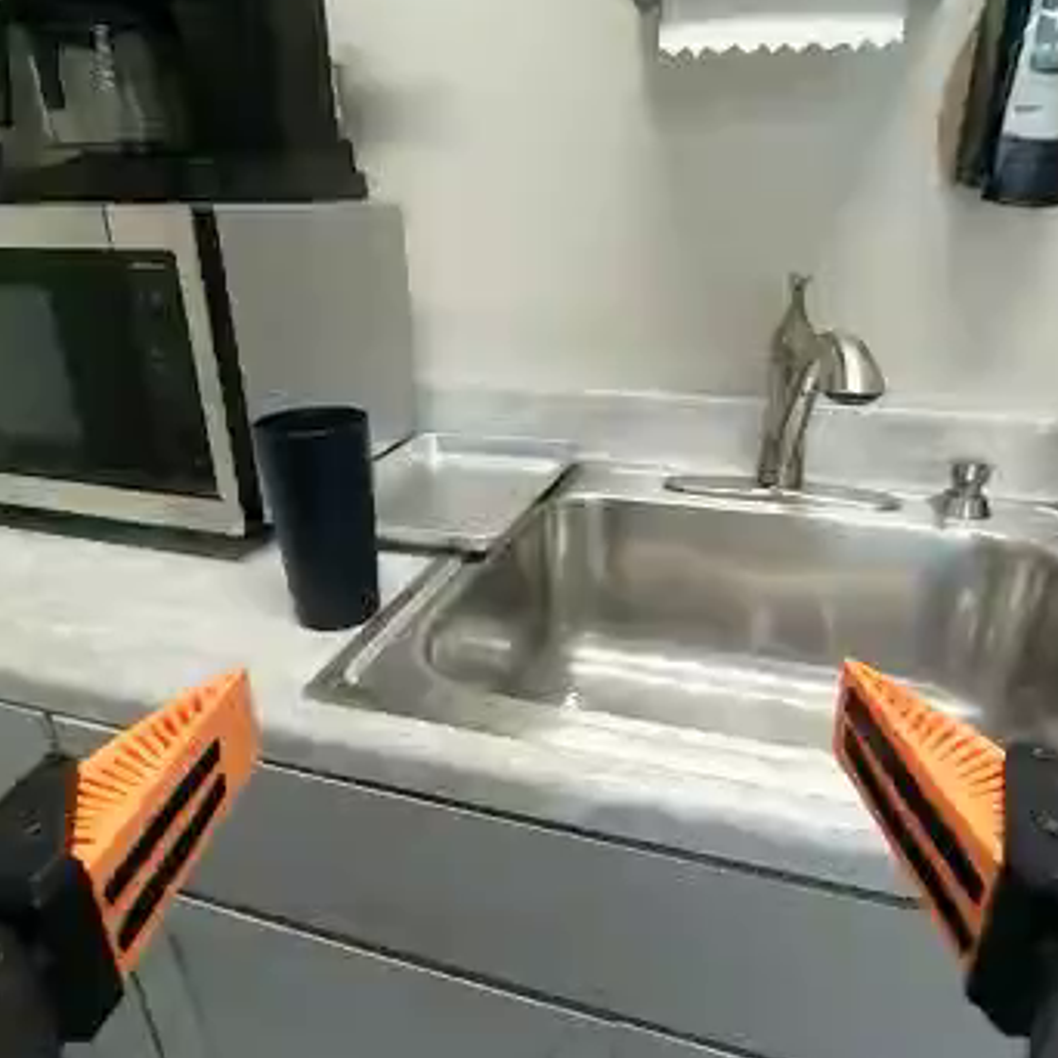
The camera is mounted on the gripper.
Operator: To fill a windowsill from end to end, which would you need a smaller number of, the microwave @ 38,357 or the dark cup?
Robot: the microwave
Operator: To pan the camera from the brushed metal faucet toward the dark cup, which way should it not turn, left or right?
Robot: right
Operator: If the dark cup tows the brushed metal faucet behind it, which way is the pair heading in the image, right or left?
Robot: left
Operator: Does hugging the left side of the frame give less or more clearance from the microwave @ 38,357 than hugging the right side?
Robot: less
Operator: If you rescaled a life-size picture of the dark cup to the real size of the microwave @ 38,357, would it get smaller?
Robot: no
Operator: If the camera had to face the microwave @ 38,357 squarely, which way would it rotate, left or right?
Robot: left
